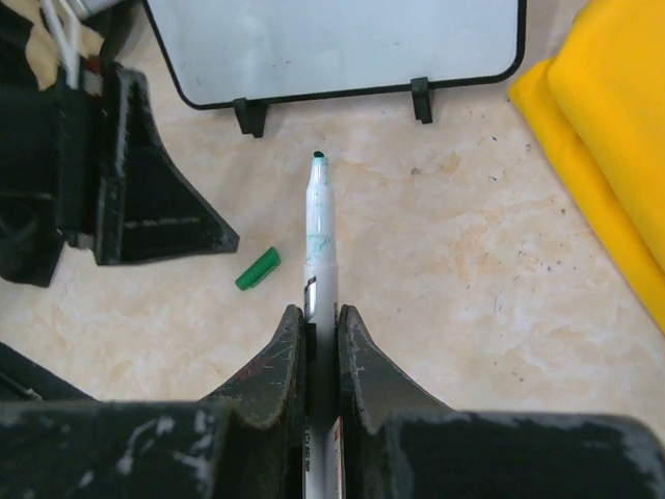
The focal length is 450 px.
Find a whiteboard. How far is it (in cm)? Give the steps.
Location: (276, 51)
Edges: (164, 54), (522, 54)
Apparent size = 522 − 164 = 358 px
True size ≈ 29.5 cm
Distance from the camera = focal length × true size ÷ apparent size = 450 × 29.5 ÷ 358 = 37.1 cm
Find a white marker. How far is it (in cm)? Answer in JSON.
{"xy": [319, 269], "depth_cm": 12.3}
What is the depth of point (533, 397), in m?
0.281
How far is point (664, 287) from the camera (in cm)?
26.1
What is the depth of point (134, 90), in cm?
23.0
